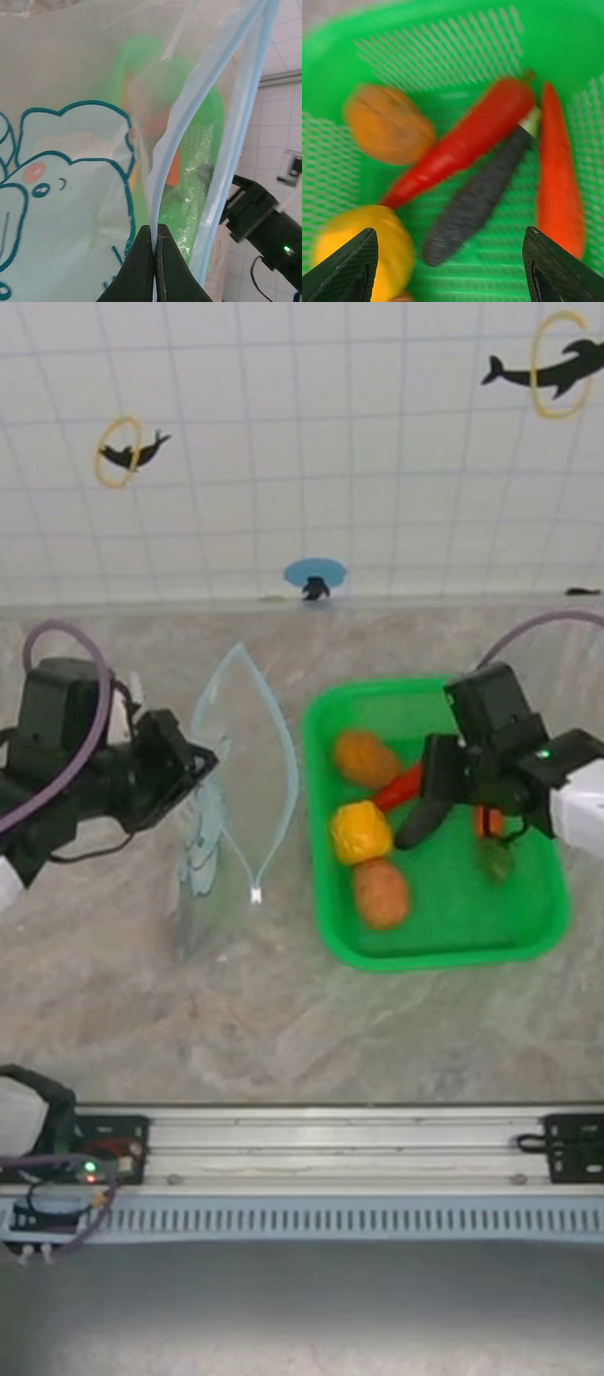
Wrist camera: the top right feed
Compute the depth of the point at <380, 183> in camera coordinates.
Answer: 25.3 cm
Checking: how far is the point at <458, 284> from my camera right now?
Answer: 21.7 cm
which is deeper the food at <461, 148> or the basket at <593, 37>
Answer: the food
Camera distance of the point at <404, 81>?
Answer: 23.9 cm
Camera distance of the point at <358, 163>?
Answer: 24.9 cm
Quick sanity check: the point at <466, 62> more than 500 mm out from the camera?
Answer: no
